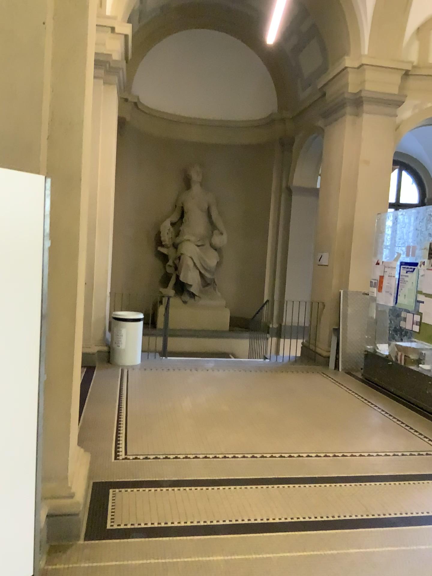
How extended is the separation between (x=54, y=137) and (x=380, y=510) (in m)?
3.10

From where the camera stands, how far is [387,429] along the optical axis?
4.74 meters

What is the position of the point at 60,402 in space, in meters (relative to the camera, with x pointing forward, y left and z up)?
(2.78, 0.89, -0.70)

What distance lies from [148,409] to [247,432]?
3.61 feet

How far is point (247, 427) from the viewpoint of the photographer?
4.59 m

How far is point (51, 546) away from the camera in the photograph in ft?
8.43

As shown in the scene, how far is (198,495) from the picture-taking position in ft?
10.8

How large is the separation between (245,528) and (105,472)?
116 centimetres

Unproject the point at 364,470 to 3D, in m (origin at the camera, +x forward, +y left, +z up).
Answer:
(3.81, -1.18, -1.50)

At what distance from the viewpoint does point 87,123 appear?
109 inches

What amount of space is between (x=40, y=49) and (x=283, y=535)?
300 centimetres

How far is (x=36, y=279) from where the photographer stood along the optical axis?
206cm

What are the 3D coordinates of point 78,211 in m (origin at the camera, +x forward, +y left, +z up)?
(2.70, 0.77, 0.39)

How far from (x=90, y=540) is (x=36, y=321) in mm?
1436

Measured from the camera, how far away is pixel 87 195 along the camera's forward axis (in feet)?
9.82

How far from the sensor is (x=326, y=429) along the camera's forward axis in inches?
182

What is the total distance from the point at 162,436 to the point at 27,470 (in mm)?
2243

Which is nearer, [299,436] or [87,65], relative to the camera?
[87,65]

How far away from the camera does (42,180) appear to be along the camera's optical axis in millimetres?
2064
